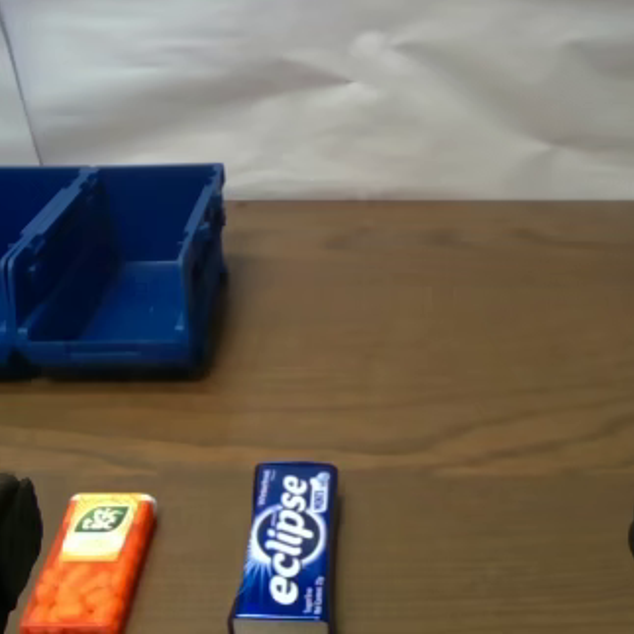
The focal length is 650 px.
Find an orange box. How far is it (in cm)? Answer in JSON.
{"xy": [93, 560], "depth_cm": 26.3}
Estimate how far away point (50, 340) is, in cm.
38.1
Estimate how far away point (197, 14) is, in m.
0.53
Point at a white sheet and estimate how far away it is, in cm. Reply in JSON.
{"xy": [503, 65], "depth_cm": 55.7}
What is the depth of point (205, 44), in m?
0.54
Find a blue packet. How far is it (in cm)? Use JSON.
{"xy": [289, 546], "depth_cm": 26.0}
